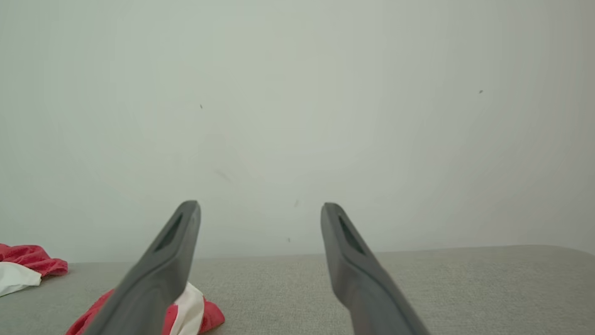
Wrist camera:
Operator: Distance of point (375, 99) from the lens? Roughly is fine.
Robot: 25 inches
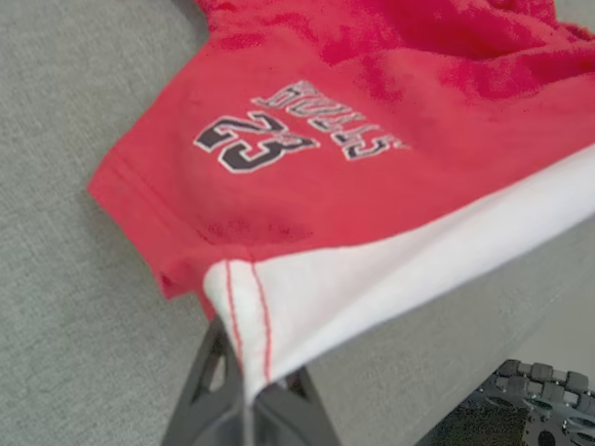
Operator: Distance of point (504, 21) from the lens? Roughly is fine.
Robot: 10 inches
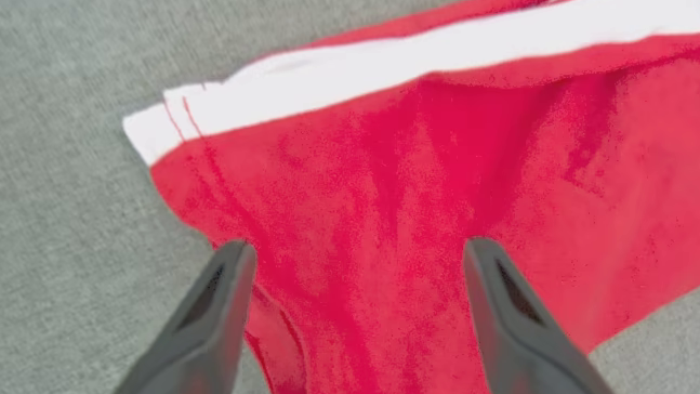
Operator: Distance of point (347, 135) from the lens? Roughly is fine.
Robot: 6 inches
